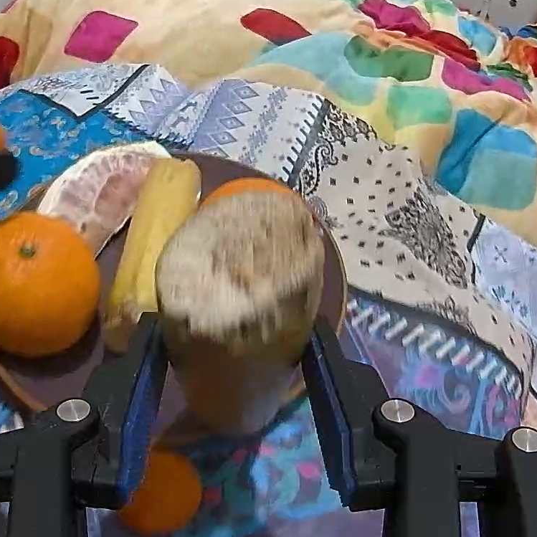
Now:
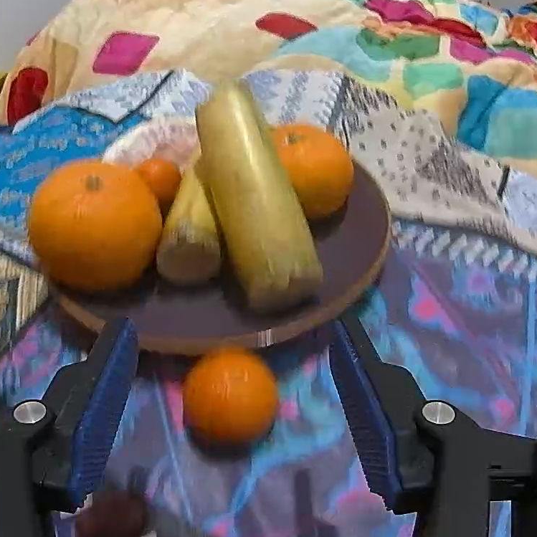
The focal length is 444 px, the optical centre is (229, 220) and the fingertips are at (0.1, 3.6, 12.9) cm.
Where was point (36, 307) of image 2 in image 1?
out of view
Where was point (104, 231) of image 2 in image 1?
[36, 300]
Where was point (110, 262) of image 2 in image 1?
[41, 331]
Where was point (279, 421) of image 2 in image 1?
[202, 510]
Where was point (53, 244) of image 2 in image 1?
out of view
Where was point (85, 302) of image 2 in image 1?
[13, 368]
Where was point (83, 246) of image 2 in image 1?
[13, 313]
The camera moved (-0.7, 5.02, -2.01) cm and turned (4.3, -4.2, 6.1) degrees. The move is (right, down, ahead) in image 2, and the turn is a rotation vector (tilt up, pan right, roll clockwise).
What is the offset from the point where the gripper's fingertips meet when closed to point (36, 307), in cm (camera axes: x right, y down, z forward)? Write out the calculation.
Match in image 1: out of view, so can't triangulate
Depth ≈ 22.3 cm
Right of the camera ≈ -10.6 cm
Down from the camera ≈ 4.7 cm
From the fingertips = (right, down, depth) − fingertips = (-10.6, 4.7, 22.3) − (0.1, 3.6, 12.9) = (-10.7, 1.1, 9.4) cm
Would the fingertips close on that exact spot? no
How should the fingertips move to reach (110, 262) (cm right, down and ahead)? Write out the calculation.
Match in image 1: (41, 331)
Lens distortion: too large to triangulate
Depth ≈ 19.1 cm
Right of the camera ≈ -5.3 cm
Down from the camera ≈ 1.8 cm
From the fingertips = (right, down, depth) − fingertips = (-5.3, 1.8, 19.1) − (0.1, 3.6, 12.9) = (-5.4, -1.8, 6.2) cm
Would the fingertips close on that exact spot? no
